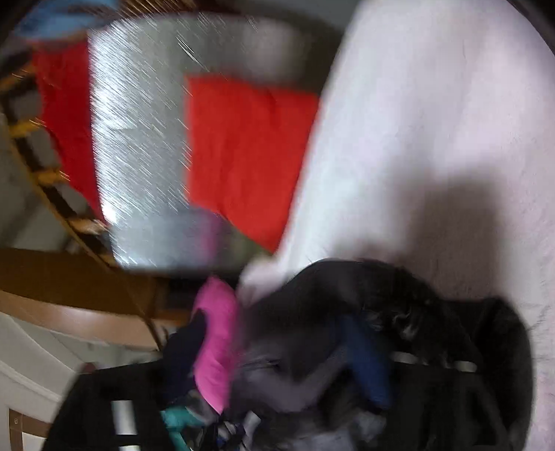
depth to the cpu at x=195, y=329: Cpu not visible.
range to the bedspread at x=437, y=119: 12.9 cm.
